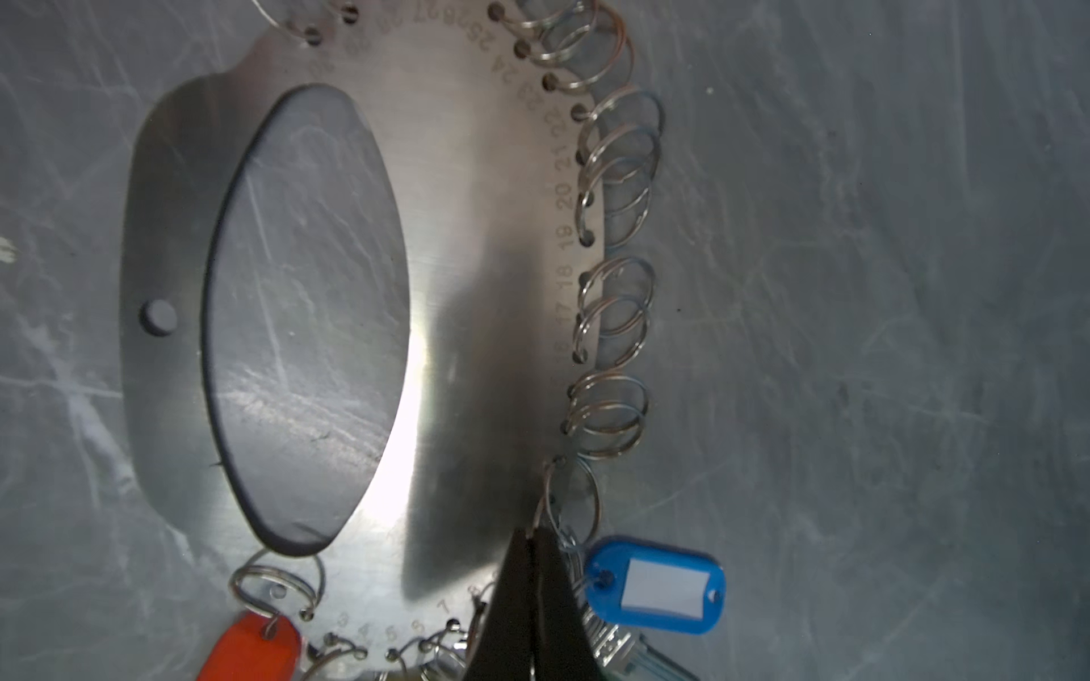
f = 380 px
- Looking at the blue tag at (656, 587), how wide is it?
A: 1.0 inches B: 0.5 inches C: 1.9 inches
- A
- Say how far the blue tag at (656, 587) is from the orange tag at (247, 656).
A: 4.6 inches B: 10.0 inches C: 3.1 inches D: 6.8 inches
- A
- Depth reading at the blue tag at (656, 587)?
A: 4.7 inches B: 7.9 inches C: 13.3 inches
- A
